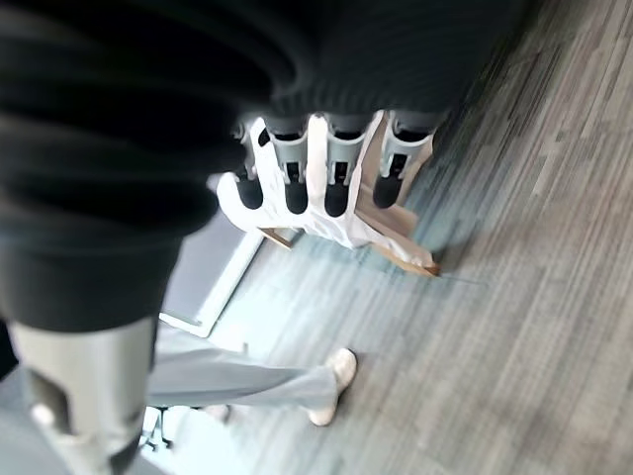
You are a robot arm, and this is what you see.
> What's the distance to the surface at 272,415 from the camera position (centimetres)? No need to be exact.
It's 113 cm away.
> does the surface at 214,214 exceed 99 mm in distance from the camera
nope
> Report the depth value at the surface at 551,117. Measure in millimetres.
It's roughly 821 mm from the lens.
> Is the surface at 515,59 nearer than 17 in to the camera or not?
nope
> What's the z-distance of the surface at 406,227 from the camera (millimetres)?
Maybe 752 mm.
